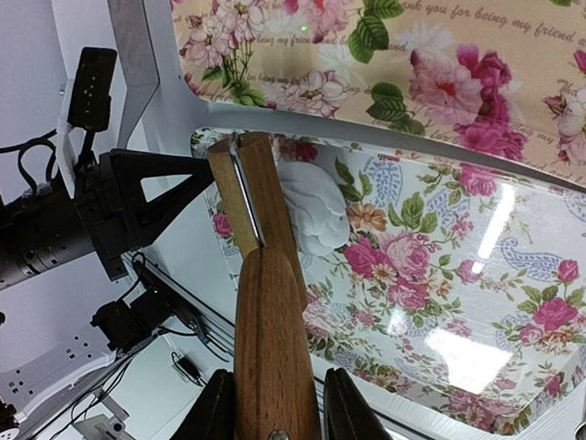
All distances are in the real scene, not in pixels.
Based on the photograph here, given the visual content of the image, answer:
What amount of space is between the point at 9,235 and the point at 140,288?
0.498 m

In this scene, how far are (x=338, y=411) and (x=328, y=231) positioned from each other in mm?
113

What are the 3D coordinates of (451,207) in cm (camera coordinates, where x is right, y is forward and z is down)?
(7.6, 14.0, -0.6)

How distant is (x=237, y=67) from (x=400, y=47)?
10.2 centimetres

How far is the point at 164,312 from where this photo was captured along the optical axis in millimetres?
512

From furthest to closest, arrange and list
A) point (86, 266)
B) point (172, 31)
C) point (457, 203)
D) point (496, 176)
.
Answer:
point (86, 266), point (172, 31), point (457, 203), point (496, 176)

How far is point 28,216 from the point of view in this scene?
0.165 meters

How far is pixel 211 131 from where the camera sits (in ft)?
0.682

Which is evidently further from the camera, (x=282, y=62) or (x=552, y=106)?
(x=282, y=62)

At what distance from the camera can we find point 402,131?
0.414ft

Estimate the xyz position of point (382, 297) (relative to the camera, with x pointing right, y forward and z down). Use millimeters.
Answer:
(59, 203, 51)

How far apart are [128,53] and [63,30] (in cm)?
22.1

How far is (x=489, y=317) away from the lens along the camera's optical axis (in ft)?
0.508

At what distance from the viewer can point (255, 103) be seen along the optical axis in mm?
167

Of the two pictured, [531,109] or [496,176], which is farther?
[496,176]

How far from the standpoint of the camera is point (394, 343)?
0.726 ft

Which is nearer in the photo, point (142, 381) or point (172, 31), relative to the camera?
point (172, 31)

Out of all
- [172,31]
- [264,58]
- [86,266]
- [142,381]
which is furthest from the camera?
[142,381]

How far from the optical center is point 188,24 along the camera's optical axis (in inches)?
6.89

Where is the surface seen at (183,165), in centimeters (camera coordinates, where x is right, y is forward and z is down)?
(-7.8, 21.7, -3.9)

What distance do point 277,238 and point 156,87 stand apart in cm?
18.7

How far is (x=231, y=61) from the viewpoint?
0.176 metres

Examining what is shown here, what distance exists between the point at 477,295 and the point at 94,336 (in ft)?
1.623
